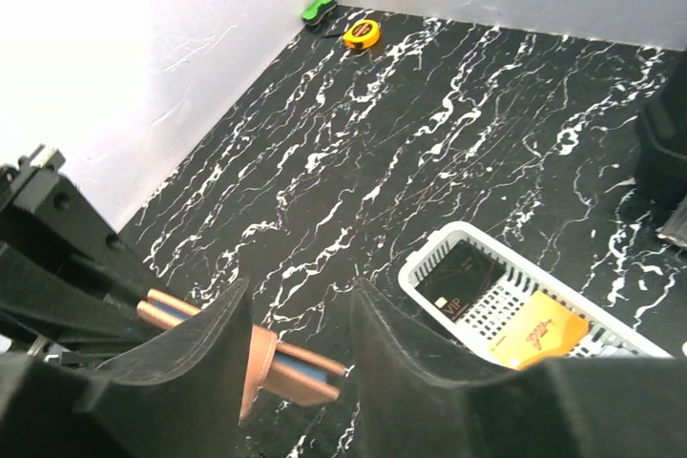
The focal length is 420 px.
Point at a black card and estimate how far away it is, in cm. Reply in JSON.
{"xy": [461, 279], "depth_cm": 46.2}
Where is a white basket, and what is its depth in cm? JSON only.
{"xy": [613, 339], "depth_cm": 37.9}
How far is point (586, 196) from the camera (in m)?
0.476
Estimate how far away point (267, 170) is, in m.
0.691
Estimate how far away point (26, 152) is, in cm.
60.6
